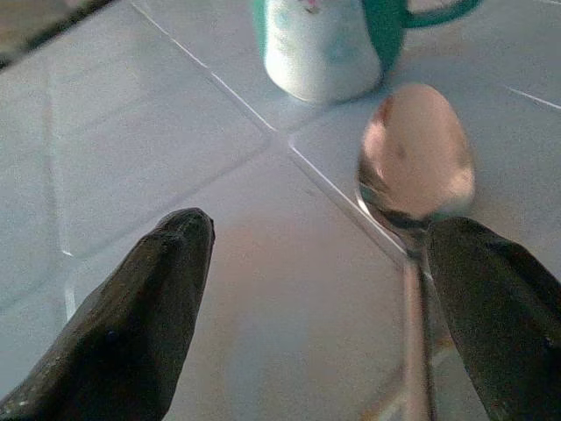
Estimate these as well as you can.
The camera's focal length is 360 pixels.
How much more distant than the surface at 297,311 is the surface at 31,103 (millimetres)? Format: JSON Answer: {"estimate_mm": 149}
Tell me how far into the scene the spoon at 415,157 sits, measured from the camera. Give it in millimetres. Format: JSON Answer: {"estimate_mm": 130}
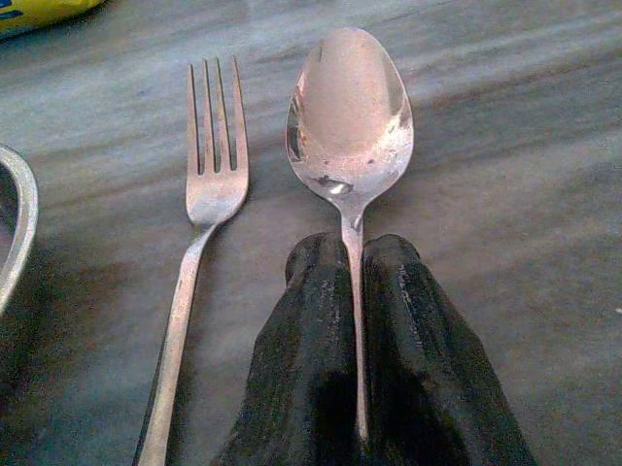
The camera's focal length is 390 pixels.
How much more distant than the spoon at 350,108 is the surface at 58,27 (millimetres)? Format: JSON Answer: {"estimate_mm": 154}
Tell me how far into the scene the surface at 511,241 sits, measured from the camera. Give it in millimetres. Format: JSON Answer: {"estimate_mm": 105}
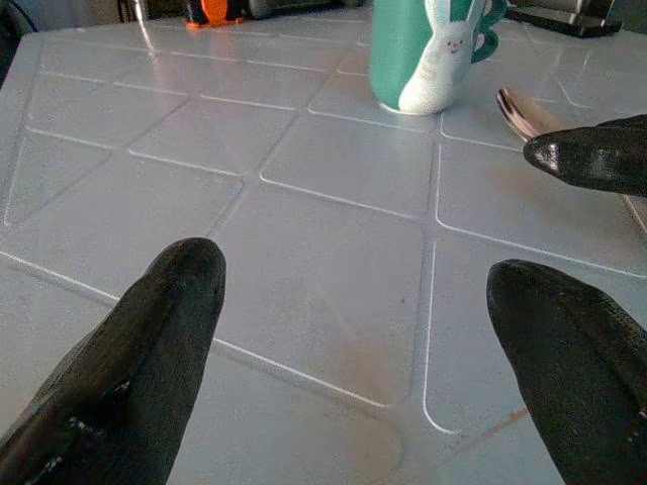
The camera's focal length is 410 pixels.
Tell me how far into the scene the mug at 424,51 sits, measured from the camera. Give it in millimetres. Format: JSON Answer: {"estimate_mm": 276}
